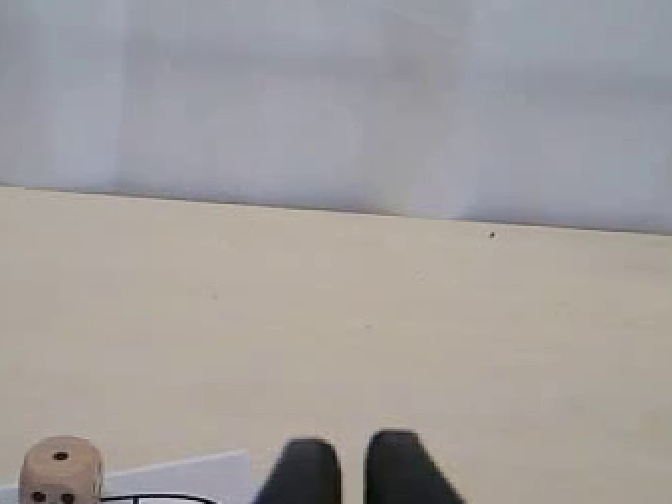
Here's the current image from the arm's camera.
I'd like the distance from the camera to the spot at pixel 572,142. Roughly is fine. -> 707mm, roughly.
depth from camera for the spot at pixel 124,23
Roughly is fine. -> 660mm, roughly.
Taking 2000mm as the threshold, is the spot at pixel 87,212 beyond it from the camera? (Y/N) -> N
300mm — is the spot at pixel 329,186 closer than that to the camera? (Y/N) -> N
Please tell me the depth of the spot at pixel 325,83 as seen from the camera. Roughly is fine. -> Around 684mm.
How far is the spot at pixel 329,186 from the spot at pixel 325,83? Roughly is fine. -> roughly 79mm
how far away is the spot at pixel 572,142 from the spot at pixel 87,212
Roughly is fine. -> Straight line: 343mm.
